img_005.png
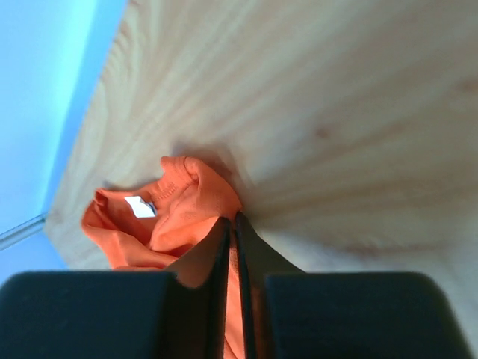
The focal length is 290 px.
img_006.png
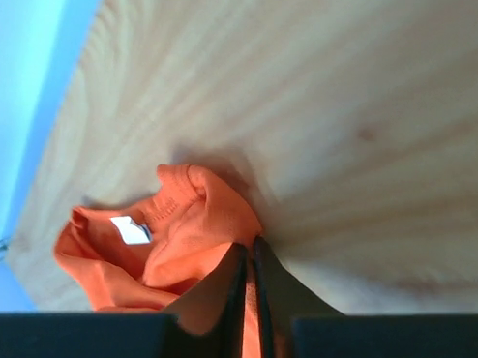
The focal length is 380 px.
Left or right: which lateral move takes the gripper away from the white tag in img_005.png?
Right.
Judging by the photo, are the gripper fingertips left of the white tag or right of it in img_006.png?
Right.
